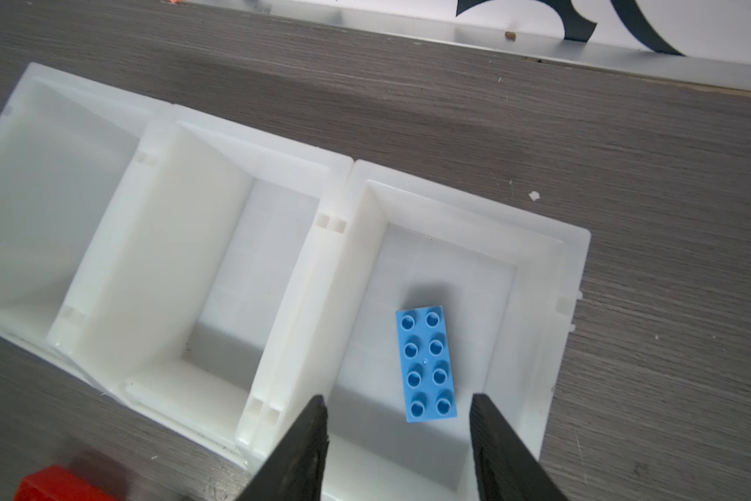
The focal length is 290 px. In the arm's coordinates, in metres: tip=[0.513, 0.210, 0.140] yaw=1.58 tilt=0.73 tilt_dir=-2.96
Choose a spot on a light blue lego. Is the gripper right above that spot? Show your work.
Light blue lego: pixel (426, 362)
Spot straight below the gripper: (420, 366)
Gap right in the picture ≈ 0.004 m
Gap up in the picture ≈ 0.003 m
Picture right, in the arm's axes = (cos(yaw), sin(yaw)) = (cos(1.58), sin(1.58)) = (-0.009, 1.000)
Picture up, in the arm's axes = (-sin(yaw), cos(yaw)) = (-1.000, -0.009)
Move = gap right · picture right + gap up · picture up = 0.004 · (-0.009, 1.000) + 0.003 · (-1.000, -0.009) = (-0.003, 0.004) m
Goal = tip + move = (0.513, 0.210) + (-0.003, 0.004) = (0.510, 0.214) m
Distance to move = √((-0.003)² + 0.004²) = 0.005 m
Lined up (within 0.02 m)? 0.005 < 0.02, so yes
